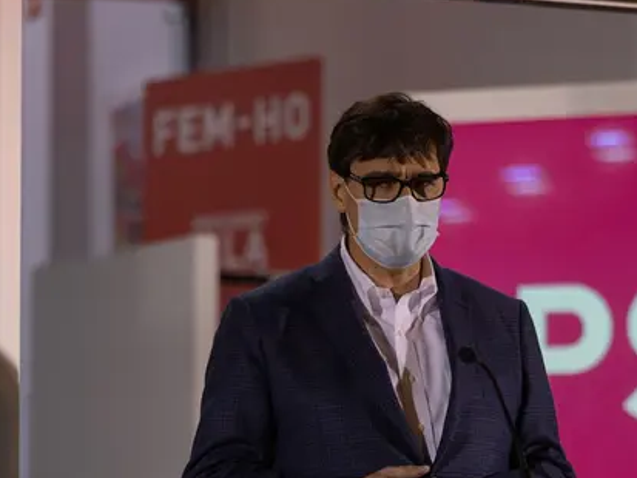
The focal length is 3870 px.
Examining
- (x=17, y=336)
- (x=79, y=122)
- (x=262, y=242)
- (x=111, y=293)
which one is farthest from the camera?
(x=79, y=122)

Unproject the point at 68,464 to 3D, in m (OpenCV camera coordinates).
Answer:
(-0.60, 0.54, 9.26)

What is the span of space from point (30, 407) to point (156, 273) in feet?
7.19

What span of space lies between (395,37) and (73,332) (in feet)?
17.9

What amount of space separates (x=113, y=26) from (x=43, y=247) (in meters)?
1.16

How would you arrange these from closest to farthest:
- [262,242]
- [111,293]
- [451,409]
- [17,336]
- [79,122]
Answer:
[451,409] < [17,336] < [111,293] < [262,242] < [79,122]

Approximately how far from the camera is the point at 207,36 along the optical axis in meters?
16.2

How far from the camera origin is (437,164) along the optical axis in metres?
5.26

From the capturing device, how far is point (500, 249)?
944cm

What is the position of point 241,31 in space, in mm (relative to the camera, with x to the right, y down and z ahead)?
(-313, -843, 15756)

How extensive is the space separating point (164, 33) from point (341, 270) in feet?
37.6

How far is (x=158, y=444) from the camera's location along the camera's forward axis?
29.5 ft

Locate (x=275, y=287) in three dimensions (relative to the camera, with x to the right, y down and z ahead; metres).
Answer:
(-0.06, 0.07, 5.36)

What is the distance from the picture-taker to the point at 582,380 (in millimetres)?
9280

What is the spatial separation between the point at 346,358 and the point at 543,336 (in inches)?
164

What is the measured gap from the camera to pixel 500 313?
535 cm

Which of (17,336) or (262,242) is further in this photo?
(262,242)

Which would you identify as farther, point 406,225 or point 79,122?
point 79,122

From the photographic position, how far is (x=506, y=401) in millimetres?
5197

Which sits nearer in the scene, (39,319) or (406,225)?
(406,225)

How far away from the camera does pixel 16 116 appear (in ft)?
21.8

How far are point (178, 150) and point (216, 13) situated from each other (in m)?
2.90

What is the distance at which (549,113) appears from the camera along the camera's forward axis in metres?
9.49
